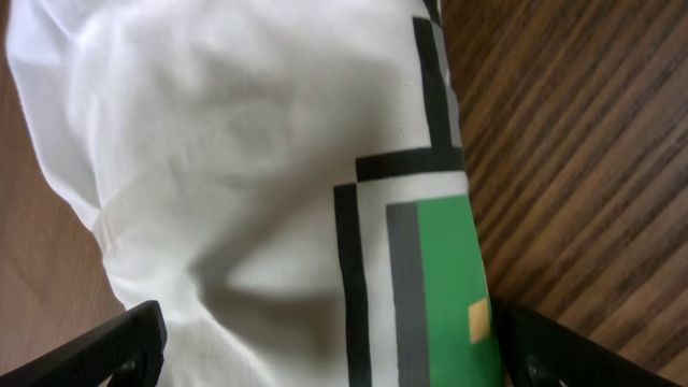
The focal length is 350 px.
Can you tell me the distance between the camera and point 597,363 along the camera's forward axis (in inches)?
2.48

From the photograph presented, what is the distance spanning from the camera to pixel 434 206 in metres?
0.088

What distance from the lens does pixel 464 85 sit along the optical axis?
100 mm

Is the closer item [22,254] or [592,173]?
[592,173]

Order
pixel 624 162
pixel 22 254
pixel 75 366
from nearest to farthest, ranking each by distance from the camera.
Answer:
pixel 75 366 < pixel 624 162 < pixel 22 254

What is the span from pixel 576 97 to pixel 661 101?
0.67 inches

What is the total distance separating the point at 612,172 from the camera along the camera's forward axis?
8.8 cm

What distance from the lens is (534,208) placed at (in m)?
0.096

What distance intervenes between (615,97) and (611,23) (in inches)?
0.70

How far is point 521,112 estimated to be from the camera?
94 mm

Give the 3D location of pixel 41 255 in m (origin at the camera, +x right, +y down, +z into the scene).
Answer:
(-0.188, 0.040, 0.217)

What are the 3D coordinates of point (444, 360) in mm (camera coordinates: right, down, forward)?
(26, 42, 86)

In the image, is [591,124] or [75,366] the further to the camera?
[591,124]

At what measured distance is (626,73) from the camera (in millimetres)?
84

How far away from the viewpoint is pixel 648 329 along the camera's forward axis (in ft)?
0.289

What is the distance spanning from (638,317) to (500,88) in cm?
6.9

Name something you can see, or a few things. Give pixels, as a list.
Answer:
- garment [237, 162]

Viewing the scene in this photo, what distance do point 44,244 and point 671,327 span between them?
0.294 m
